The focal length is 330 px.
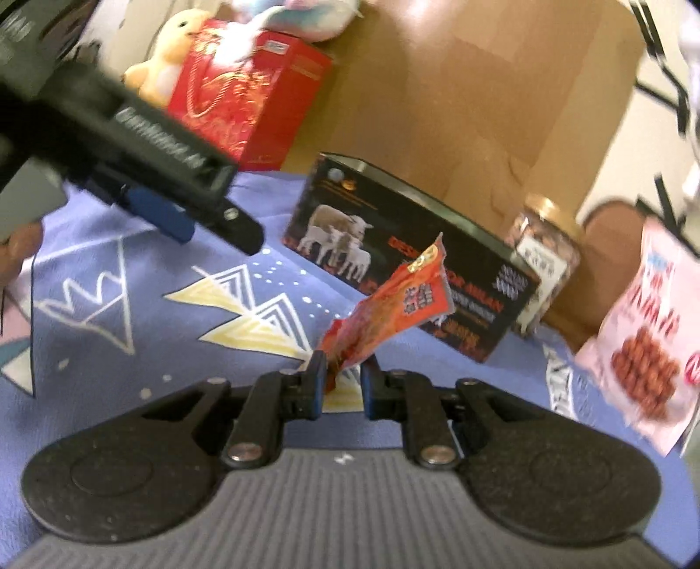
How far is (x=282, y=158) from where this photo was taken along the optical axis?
47.3 centimetres

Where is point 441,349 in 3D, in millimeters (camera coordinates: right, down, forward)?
(77, 52, 242)

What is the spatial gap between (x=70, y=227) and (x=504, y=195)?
0.482 meters

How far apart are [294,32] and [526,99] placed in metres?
0.322

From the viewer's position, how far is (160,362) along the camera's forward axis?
5.14 inches

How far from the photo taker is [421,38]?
1.206 feet

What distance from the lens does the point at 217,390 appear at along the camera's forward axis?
81 millimetres

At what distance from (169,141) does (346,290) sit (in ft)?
0.611

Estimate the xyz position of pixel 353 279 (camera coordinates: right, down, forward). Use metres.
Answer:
(0.009, -0.002, 0.265)

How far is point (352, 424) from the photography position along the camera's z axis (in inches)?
5.90

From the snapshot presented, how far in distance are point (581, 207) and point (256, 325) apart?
1.440 feet

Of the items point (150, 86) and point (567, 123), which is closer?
point (567, 123)

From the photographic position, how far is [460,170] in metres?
0.417

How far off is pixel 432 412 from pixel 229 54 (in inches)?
19.39

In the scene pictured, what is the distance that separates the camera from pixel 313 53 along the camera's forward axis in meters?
0.363

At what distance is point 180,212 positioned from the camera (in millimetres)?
202

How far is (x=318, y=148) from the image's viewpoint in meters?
0.489

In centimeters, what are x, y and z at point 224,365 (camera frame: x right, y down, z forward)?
(-5.7, 4.0, 14.8)

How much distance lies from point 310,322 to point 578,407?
0.900 ft

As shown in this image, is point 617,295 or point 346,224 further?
point 617,295

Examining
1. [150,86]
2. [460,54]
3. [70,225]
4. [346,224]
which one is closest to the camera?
[70,225]

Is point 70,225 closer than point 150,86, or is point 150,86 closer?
point 70,225

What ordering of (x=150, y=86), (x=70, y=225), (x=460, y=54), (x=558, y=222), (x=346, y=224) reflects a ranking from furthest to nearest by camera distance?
(x=150, y=86), (x=460, y=54), (x=558, y=222), (x=346, y=224), (x=70, y=225)
